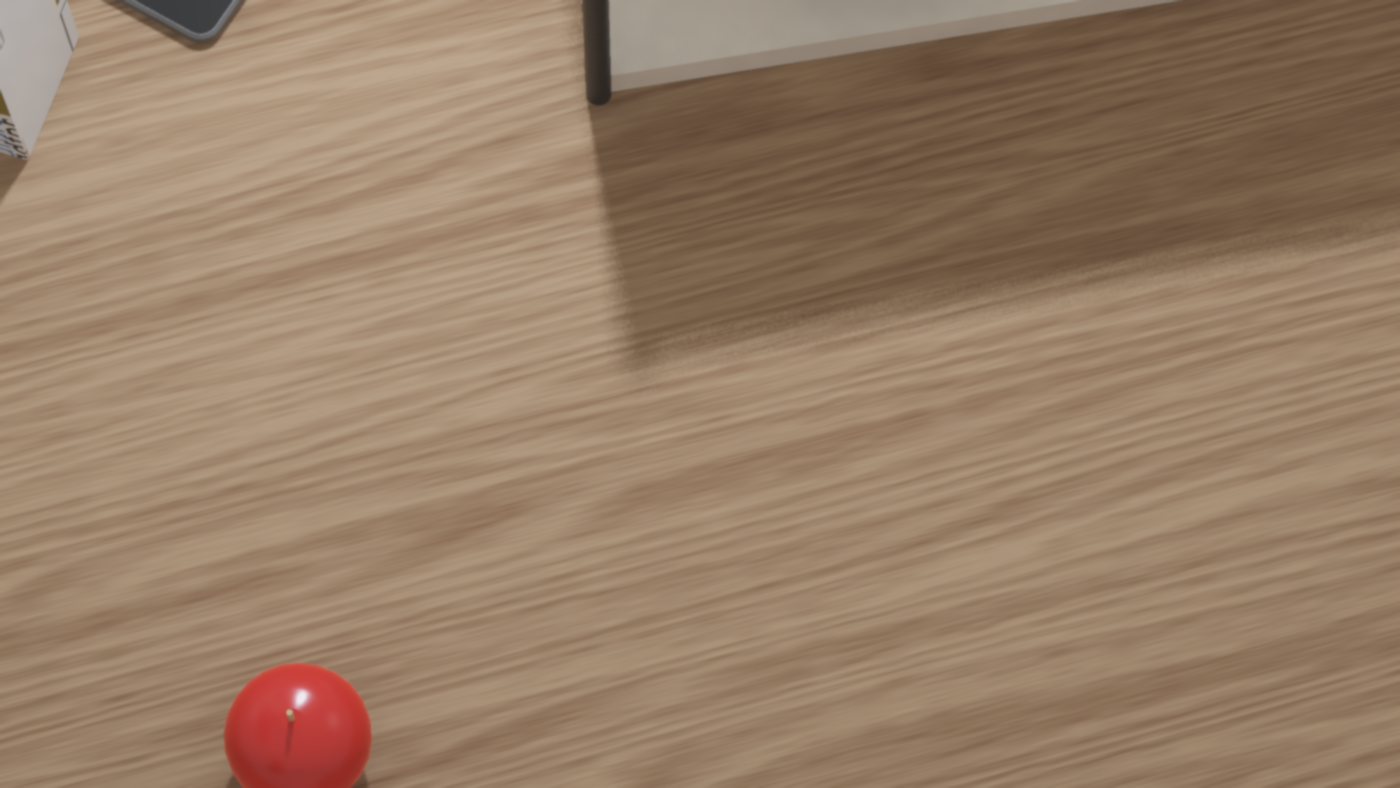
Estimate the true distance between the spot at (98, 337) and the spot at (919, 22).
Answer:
0.4 m
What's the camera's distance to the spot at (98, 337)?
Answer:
1.7 m
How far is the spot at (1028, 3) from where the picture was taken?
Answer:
1.8 m
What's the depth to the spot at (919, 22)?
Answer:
1.8 m
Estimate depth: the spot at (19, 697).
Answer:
1.7 m
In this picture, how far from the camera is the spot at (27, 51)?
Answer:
1.7 m
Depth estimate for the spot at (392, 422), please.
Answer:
1.7 m
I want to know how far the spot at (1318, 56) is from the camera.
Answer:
1.8 m
